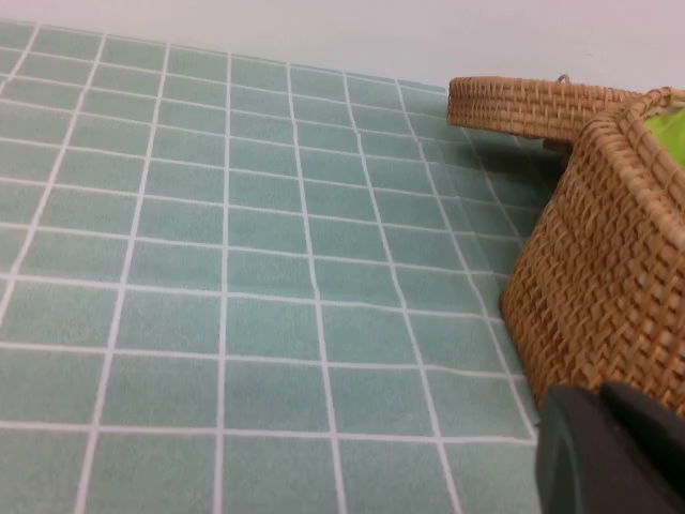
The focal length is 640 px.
camera range to pixel (178, 147): 36.6 centimetres.
pixel (347, 497) observed depth: 22.8 centimetres.
estimated depth of pixel (387, 443): 24.8 centimetres.
